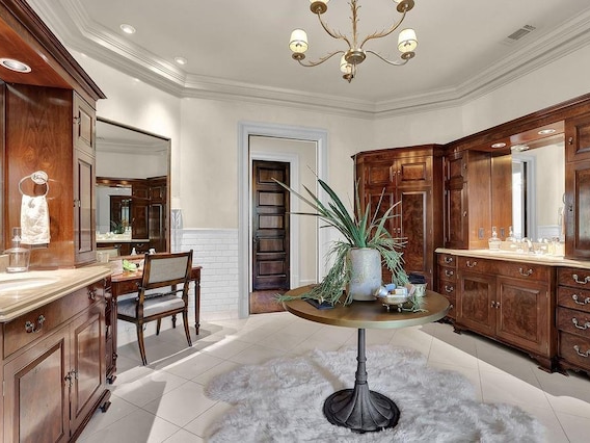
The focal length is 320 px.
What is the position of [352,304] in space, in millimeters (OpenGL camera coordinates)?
(324, -462, -1761)

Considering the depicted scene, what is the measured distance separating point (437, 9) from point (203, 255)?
355cm

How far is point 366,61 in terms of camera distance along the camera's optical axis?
140 inches

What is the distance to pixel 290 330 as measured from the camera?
3706mm

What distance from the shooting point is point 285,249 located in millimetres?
5938

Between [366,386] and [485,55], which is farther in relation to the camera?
[485,55]

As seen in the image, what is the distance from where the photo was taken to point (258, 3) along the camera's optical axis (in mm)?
2679

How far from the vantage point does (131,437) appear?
1.86 m

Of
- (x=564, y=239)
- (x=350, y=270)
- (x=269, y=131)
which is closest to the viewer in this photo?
(x=350, y=270)

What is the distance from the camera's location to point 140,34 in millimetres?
3138

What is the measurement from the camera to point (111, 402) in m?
2.22

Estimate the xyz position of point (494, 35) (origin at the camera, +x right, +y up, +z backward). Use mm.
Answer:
(1940, 1795, -3015)

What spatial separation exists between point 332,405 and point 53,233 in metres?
2.14

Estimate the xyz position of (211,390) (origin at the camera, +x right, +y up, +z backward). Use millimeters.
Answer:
(-602, -1221, -2312)

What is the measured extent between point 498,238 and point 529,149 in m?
1.02

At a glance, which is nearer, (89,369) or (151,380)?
(89,369)

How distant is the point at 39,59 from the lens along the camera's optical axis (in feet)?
5.95

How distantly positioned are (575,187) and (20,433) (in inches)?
149

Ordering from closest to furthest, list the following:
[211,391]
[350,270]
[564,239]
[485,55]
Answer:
[350,270] < [211,391] < [564,239] < [485,55]

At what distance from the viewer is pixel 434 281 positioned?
12.7 feet

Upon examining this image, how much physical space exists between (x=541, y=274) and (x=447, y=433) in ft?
5.55

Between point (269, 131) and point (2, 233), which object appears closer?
point (2, 233)

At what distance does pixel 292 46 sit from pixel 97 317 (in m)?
2.23
